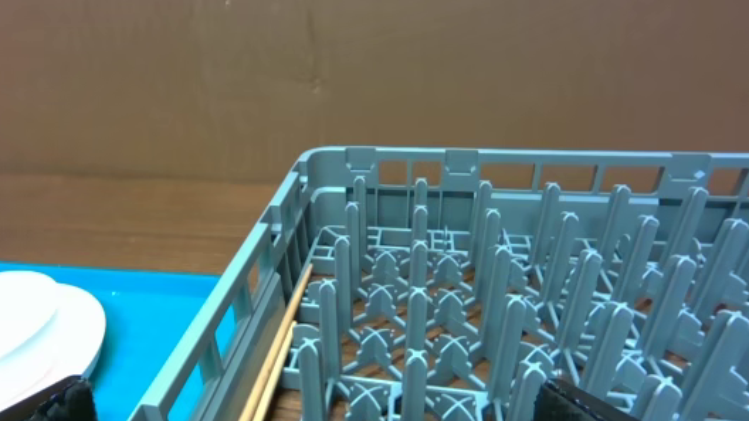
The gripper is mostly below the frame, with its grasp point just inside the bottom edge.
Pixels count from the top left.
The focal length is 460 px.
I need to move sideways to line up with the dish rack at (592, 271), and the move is 0.173 m to the right.
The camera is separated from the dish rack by 0.284 m.
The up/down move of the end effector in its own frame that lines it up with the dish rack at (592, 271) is 0.068 m down.
